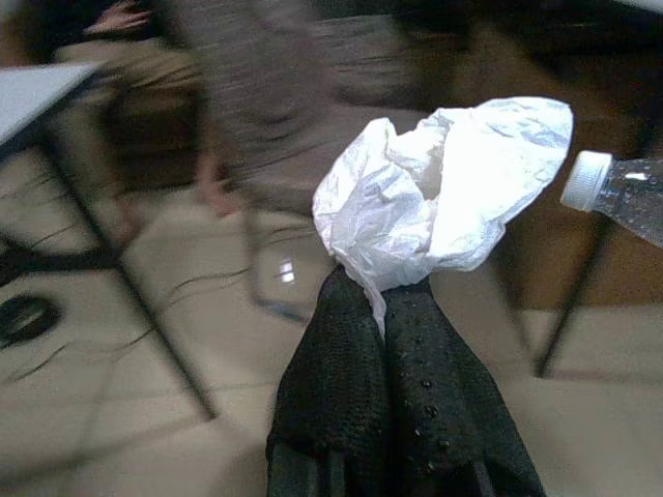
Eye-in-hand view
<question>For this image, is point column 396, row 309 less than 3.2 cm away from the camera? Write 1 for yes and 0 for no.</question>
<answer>0</answer>
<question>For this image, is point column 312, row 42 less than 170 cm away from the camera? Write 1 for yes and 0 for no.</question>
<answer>1</answer>
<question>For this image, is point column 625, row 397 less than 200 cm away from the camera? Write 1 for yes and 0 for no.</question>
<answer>1</answer>
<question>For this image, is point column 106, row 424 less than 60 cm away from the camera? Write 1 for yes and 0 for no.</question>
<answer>0</answer>
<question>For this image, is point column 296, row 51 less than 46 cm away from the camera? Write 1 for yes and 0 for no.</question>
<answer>0</answer>
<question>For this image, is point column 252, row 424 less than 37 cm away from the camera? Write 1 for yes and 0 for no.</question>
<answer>0</answer>
